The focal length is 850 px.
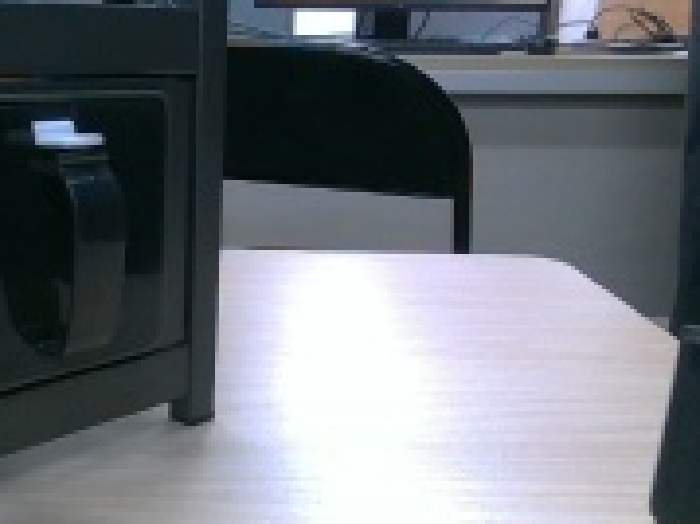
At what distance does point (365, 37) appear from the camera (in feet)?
6.379

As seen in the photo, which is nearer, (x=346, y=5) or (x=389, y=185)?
(x=389, y=185)

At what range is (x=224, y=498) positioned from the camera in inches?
8.83

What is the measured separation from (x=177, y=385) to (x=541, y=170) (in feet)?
4.997

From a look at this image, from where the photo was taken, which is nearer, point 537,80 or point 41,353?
point 41,353

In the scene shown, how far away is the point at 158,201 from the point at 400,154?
78.9cm

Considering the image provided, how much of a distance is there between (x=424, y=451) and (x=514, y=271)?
0.270 metres

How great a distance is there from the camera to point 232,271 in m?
0.483

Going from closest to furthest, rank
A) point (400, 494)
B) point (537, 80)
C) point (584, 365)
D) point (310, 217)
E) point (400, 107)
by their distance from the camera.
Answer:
point (400, 494)
point (584, 365)
point (400, 107)
point (310, 217)
point (537, 80)

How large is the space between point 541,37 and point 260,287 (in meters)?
1.585

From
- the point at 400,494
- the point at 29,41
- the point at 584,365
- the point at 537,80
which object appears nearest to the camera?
the point at 29,41

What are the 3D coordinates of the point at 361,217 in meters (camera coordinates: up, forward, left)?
(0.063, 1.251, -0.011)

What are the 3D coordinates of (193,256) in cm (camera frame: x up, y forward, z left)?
(0.2, 24.2, 4.5)

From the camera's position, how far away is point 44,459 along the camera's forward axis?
23.8cm

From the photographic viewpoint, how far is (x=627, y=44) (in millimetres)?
1837

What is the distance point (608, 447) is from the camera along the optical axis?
28.3 centimetres

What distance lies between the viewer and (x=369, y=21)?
1.941 meters

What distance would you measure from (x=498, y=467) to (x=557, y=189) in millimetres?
1504

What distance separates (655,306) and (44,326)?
1.697 metres

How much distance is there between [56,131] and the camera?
192 millimetres

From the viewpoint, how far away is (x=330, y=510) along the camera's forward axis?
224 mm

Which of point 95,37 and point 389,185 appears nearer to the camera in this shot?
point 95,37

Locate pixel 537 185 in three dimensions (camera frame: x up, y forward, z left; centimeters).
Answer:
(14.1, 171.5, -34.1)
